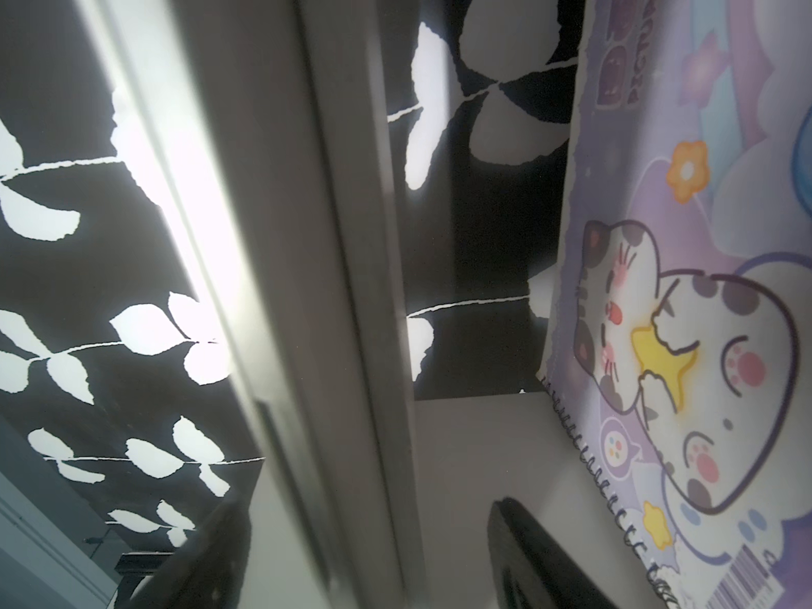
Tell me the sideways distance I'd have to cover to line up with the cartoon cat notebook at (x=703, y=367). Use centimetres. The TCP must translate sideways to align with the cartoon cat notebook at (x=703, y=367), by 12.7 cm to the right.
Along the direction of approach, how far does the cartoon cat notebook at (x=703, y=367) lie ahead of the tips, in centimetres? The forward distance from the fingertips along the approach axis to the cartoon cat notebook at (x=703, y=367) is 4.7 cm.
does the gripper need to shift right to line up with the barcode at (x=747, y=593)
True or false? true
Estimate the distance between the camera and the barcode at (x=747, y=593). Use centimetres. The camera's distance to the barcode at (x=747, y=593) comes out to 11.9 cm.
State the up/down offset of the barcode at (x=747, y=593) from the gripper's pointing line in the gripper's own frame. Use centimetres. Viewed through the wrist-mounted camera, the barcode at (x=747, y=593) is displaced vertically from the gripper's boresight by 4.5 cm down.
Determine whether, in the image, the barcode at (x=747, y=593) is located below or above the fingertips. In the image, the barcode at (x=747, y=593) is below the fingertips.
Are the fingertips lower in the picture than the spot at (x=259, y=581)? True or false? False.
